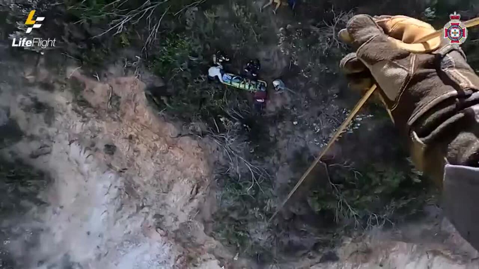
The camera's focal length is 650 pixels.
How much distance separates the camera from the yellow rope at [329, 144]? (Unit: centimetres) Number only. 472.1
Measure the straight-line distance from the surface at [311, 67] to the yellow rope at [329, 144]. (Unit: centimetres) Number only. 245.8
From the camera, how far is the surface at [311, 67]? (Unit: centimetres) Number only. 704.0
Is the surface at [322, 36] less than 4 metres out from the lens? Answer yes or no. No
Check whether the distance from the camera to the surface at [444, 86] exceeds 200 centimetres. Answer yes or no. Yes
